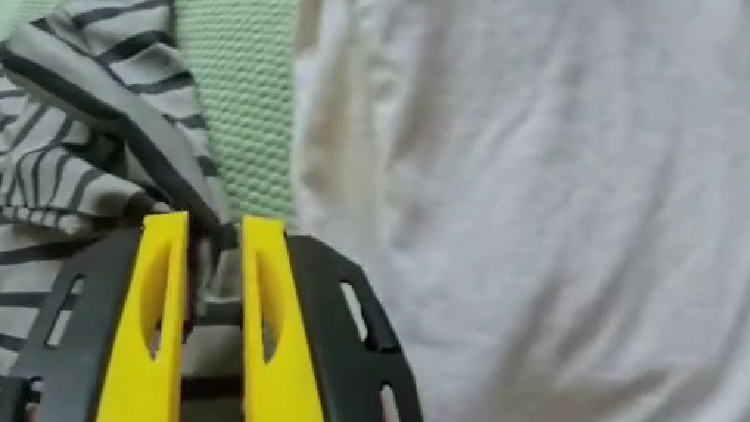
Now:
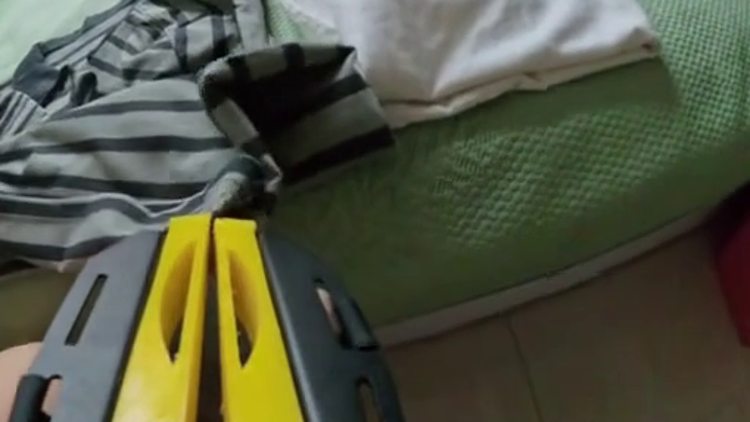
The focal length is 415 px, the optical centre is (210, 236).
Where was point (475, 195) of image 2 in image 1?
out of view
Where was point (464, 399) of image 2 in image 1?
out of view
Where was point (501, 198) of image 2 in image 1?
out of view
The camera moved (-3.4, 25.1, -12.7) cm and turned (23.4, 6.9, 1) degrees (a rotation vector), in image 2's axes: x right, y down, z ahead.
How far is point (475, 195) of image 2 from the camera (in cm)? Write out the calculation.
Match in image 1: out of view, so can't triangulate
Depth ≈ 22.2 cm
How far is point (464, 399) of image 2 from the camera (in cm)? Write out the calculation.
Match in image 1: out of view, so can't triangulate
Depth ≈ 52.4 cm
